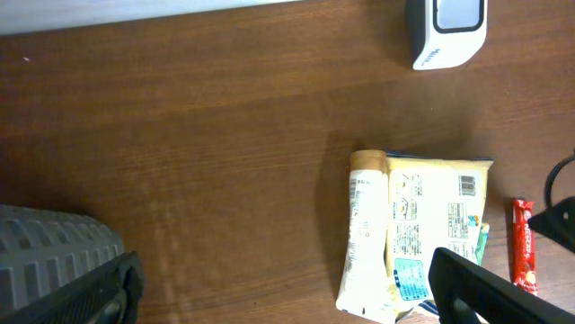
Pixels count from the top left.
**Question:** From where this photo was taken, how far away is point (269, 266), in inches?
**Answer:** 15.5 in.

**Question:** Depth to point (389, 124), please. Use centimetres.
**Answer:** 43.7 cm.

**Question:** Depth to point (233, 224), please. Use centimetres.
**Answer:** 39.9 cm.

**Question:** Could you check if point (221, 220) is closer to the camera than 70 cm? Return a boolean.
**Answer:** True

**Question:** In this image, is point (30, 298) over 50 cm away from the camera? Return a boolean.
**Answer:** False

